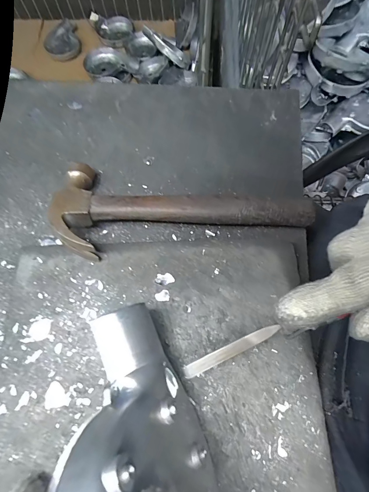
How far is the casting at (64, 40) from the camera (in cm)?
125.1
